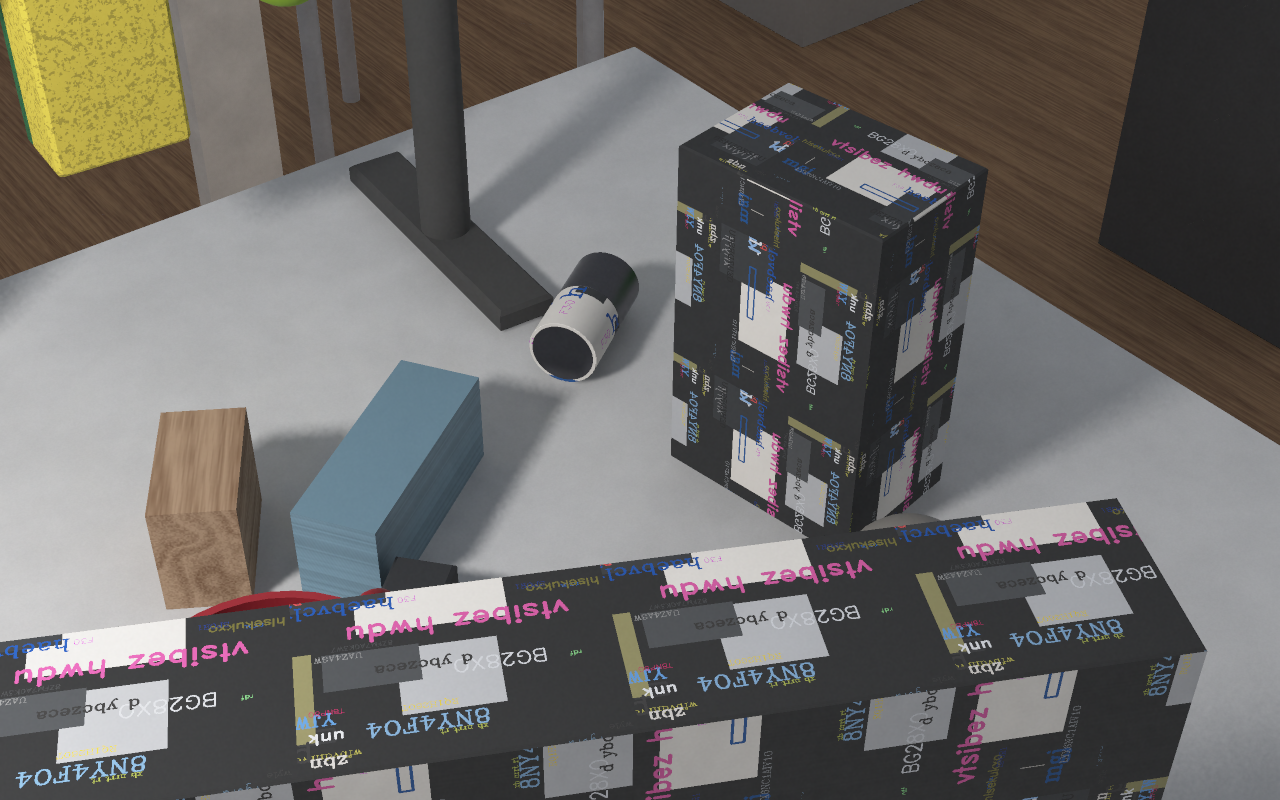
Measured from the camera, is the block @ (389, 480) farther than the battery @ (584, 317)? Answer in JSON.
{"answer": false}

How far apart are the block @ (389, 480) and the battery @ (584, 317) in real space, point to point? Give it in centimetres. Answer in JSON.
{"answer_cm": 14.7}

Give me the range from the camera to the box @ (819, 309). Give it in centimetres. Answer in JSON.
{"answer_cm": 66.7}

